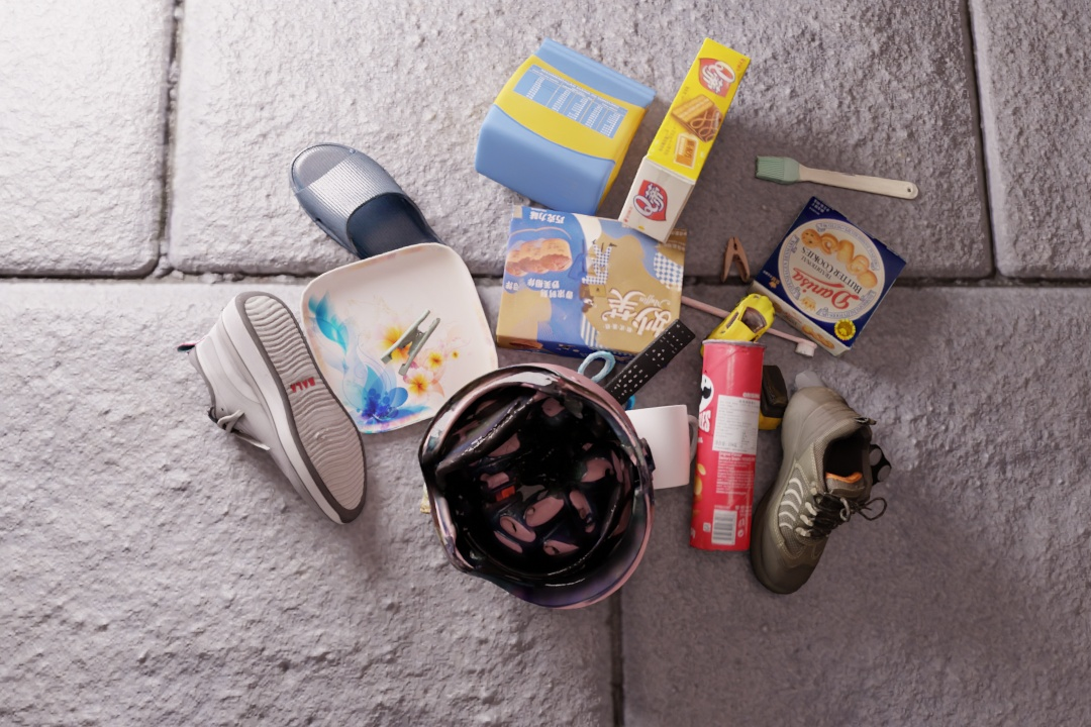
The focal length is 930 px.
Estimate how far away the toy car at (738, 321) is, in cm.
109.6
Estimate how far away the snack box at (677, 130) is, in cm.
106.3
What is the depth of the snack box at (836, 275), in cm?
113.2
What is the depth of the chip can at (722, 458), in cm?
104.0
